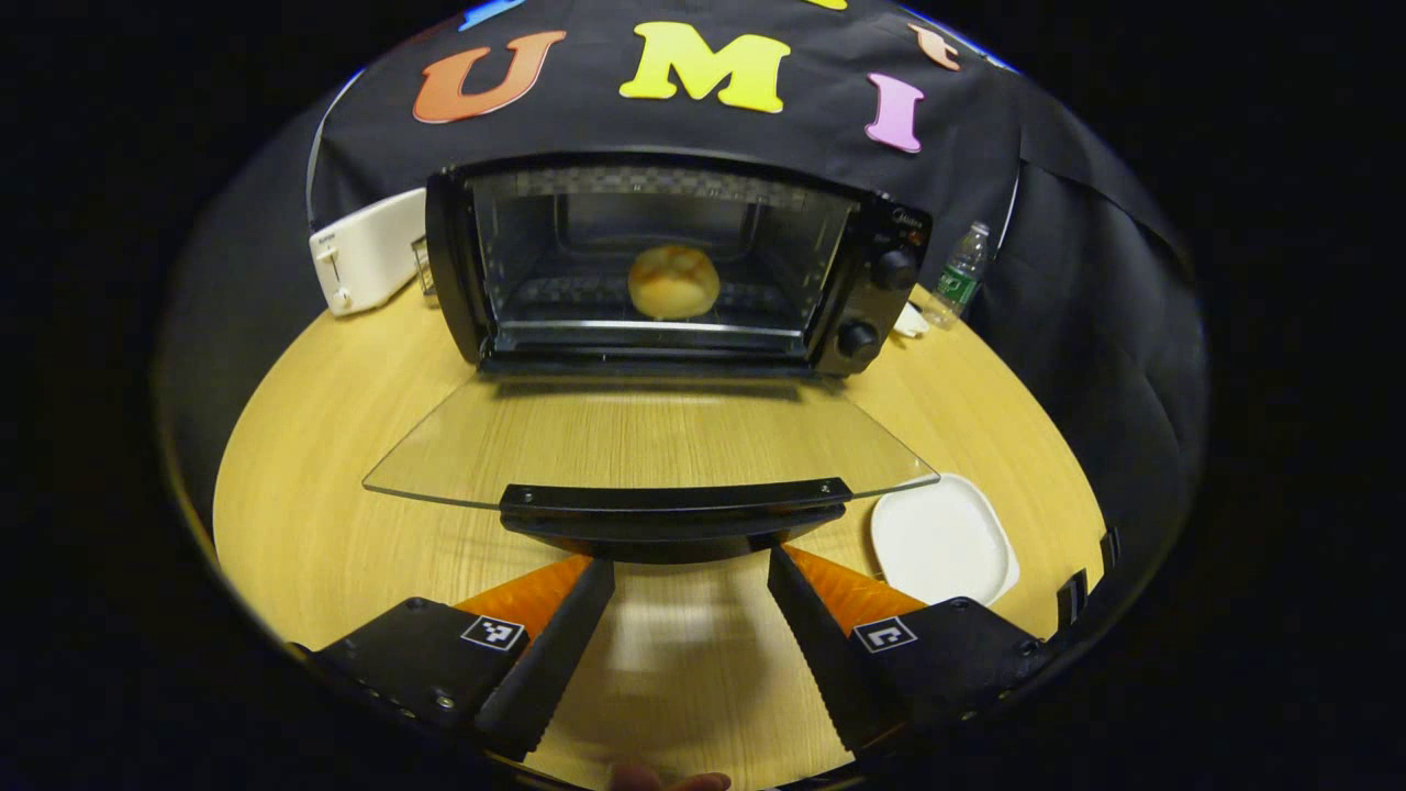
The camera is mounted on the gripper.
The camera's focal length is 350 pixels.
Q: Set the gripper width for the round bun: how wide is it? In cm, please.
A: Around 6.7 cm, I'd say.
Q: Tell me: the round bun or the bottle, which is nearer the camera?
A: The round bun is closest.
